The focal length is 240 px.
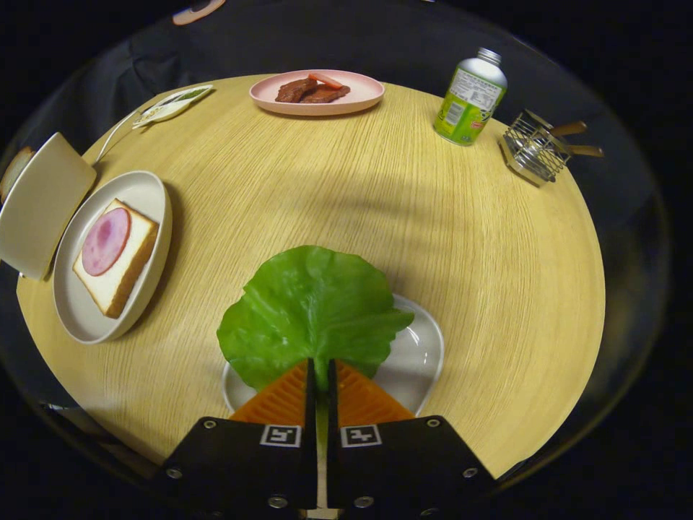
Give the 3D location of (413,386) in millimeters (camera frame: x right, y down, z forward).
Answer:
(51, 104, 145)

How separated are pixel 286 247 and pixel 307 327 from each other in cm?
7.7

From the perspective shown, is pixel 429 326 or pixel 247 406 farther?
pixel 429 326

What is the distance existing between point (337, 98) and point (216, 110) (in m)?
0.194

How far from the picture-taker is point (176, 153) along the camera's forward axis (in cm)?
22.4

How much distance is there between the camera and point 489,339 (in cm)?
16.2

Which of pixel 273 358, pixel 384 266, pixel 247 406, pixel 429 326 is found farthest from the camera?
pixel 384 266

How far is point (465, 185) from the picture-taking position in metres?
0.223

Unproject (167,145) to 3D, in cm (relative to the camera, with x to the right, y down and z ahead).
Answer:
(-25.3, -19.9, 23.2)

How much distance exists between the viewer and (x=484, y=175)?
9.26 inches

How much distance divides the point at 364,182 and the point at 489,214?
13.5cm

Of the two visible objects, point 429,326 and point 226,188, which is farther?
point 226,188

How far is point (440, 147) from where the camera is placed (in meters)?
0.247

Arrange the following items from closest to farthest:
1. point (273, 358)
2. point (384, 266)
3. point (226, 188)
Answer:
1. point (273, 358)
2. point (384, 266)
3. point (226, 188)

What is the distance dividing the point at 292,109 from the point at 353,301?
266 mm

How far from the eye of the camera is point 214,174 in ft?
0.686

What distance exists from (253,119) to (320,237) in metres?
0.232

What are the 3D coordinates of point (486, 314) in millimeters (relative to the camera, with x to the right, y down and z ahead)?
(120, 51, 171)

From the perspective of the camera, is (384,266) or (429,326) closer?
(429,326)

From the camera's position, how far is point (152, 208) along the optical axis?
0.177 metres

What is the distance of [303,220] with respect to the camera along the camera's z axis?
0.631ft

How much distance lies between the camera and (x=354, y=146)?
23.2 cm

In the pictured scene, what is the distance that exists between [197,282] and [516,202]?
35.0 centimetres
